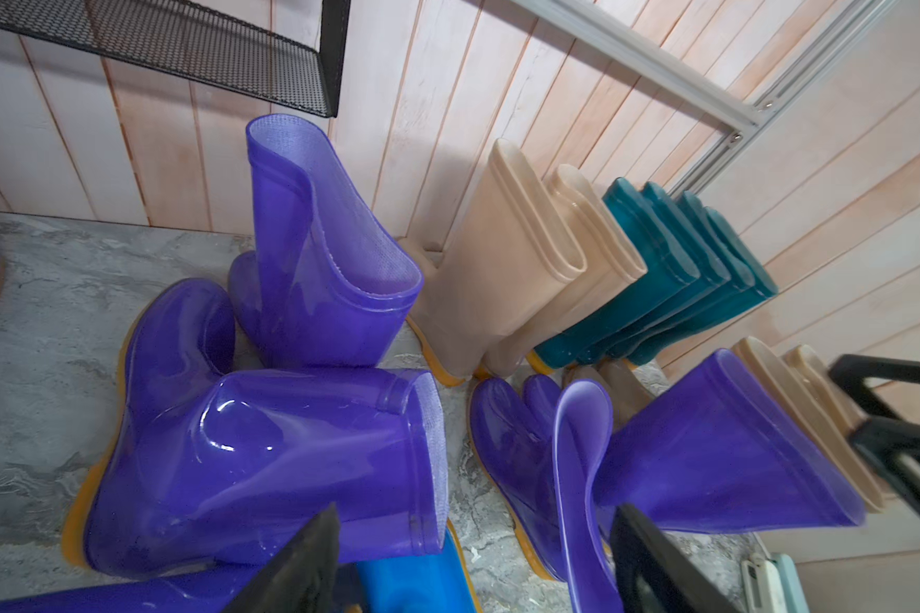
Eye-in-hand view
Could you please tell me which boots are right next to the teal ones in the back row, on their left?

The beige boots are right next to the teal ones, on their left.

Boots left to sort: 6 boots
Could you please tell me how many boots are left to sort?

There are 6 boots left to sort.

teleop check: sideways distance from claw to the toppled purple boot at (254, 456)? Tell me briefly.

From here, 147 millimeters to the left.

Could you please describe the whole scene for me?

Several rubber boots in purple, beige and teal are gathered on a grey marbled surface, some standing and some leaning or lying down. Behind them is a pale wood-plank wall, with a black mesh shelf at the upper left and a metal frame at the upper right. Dark, blurry gripper parts show at the edges of the view.

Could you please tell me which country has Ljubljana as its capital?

Ljubljana is the capital of Slovenia.

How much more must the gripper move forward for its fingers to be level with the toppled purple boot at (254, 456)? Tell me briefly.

About 109 millimeters, forward only.

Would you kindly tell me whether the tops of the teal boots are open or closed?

They are open.

